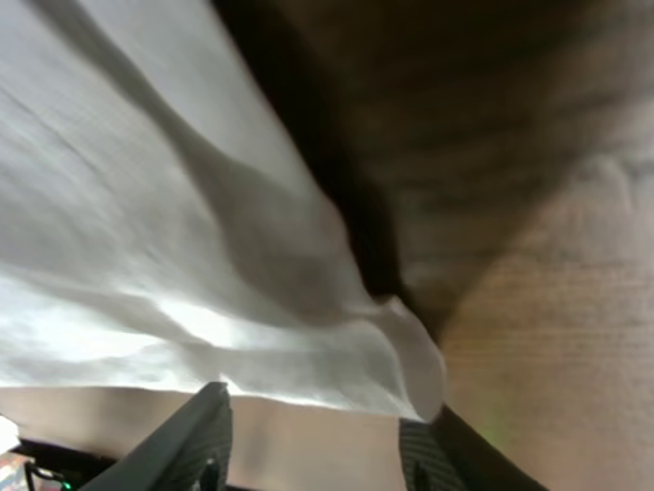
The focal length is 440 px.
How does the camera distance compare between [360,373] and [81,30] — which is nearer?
[81,30]

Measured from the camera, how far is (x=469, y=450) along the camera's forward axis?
64mm

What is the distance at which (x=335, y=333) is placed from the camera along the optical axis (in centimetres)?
7.2

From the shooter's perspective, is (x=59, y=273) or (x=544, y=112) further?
(x=59, y=273)

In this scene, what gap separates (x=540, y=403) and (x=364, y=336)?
40mm

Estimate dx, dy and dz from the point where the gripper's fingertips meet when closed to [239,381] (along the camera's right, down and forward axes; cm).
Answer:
(-1.7, -0.4, 0.3)

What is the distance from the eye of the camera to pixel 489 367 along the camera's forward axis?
7.6 cm

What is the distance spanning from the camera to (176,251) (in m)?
0.066

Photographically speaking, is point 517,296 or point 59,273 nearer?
point 517,296

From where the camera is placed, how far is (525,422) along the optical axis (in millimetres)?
92

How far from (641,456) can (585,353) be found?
0.049 meters

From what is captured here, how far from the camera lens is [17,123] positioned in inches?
2.27

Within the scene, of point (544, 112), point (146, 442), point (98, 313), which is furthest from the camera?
point (98, 313)

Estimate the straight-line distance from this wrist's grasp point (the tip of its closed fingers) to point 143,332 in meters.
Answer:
0.041

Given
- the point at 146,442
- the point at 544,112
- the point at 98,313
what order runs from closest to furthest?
the point at 544,112 < the point at 146,442 < the point at 98,313

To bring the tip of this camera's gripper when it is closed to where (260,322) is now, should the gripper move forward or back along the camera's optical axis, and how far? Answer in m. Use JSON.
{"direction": "back", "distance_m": 0.019}

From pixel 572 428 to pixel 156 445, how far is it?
8.0cm

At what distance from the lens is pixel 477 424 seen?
9.9cm

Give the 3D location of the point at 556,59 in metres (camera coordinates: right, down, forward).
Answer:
(0.018, -0.015, 0.036)

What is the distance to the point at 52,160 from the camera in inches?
2.41

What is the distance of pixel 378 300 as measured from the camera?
6.5cm

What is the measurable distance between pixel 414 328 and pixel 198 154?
0.041m

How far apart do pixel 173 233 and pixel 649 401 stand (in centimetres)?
8.2

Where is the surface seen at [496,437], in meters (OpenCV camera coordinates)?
(0.039, 0.044, 0.103)

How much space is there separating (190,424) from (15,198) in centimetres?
4.7

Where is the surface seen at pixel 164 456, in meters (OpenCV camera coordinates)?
(-0.023, 0.030, 0.061)

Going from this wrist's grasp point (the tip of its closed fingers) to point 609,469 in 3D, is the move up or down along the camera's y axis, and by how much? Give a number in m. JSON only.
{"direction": "down", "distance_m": 0.019}
